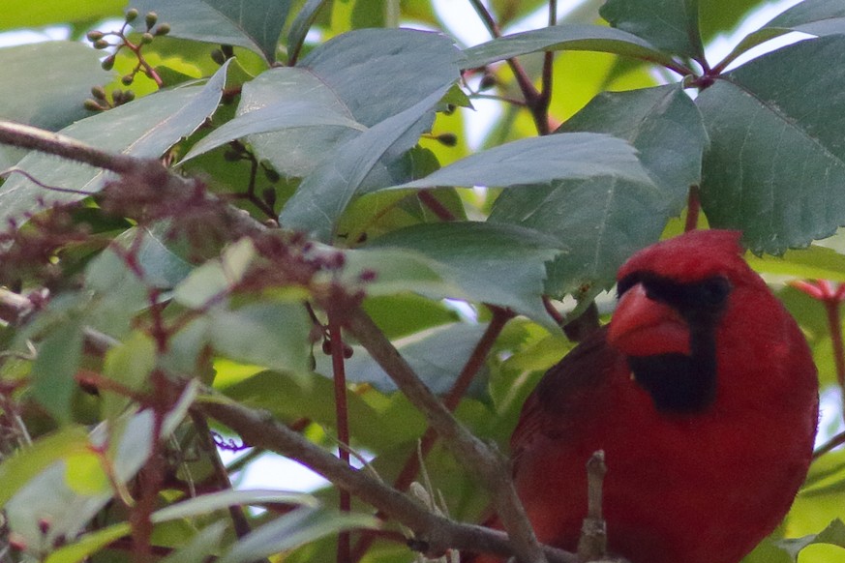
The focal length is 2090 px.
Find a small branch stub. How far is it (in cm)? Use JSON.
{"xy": [594, 512], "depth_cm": 54.3}
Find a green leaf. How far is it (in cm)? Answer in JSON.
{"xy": [541, 162], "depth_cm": 48.5}
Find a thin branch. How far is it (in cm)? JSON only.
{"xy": [459, 446], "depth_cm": 49.6}
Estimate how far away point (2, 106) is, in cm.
60.7
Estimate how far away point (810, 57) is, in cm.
58.6
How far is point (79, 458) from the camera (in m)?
0.407
